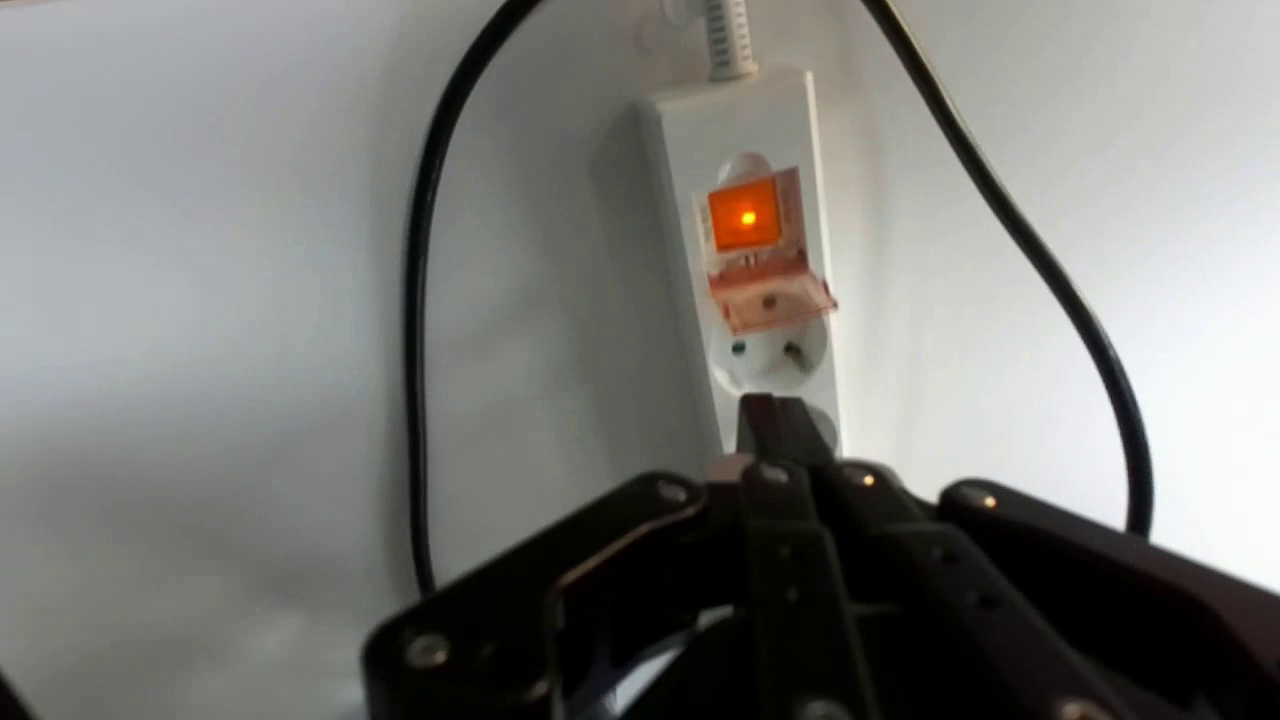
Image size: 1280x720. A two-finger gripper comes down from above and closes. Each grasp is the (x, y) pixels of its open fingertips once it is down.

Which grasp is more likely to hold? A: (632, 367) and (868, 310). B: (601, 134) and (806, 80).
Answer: A

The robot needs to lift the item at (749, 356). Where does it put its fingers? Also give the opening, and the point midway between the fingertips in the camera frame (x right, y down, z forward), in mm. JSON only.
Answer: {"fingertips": [[641, 296], [841, 249]], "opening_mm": 72, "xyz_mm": [34, -32, 254]}

